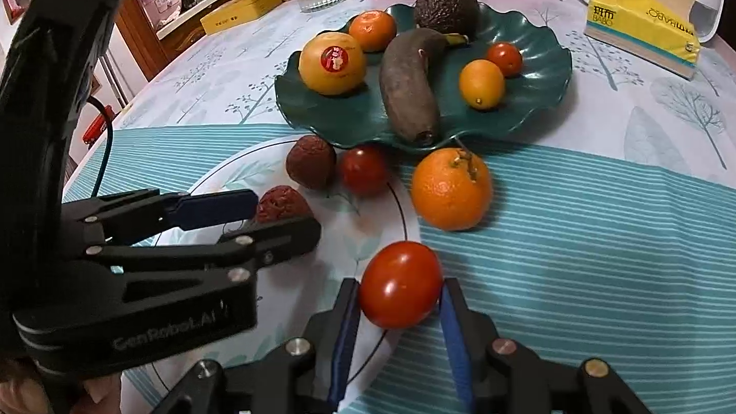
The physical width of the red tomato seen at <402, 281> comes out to 2.9 centimeters.
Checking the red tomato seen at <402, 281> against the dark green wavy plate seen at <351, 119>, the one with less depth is the red tomato.
